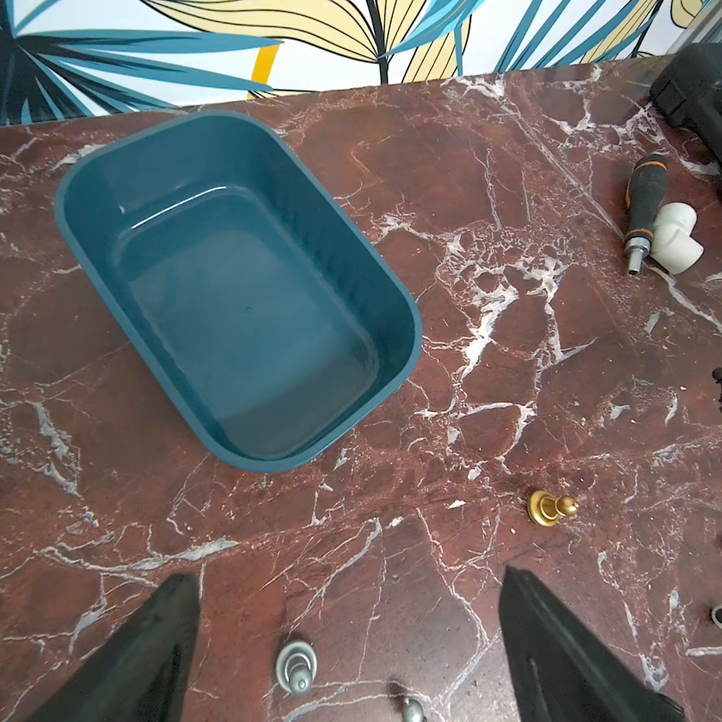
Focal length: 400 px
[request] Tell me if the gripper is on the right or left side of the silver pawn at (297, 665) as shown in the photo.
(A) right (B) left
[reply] (A)
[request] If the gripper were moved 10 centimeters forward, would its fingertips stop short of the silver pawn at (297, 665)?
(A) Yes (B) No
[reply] (B)
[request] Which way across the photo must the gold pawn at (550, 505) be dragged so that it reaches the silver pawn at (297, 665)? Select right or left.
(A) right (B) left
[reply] (B)
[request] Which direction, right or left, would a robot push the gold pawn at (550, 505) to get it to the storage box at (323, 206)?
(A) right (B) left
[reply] (B)
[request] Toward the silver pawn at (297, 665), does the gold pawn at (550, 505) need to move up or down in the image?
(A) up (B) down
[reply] (B)
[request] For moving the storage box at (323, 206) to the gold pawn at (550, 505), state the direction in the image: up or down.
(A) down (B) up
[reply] (A)
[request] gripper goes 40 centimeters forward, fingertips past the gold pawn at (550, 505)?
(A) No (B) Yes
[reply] (B)
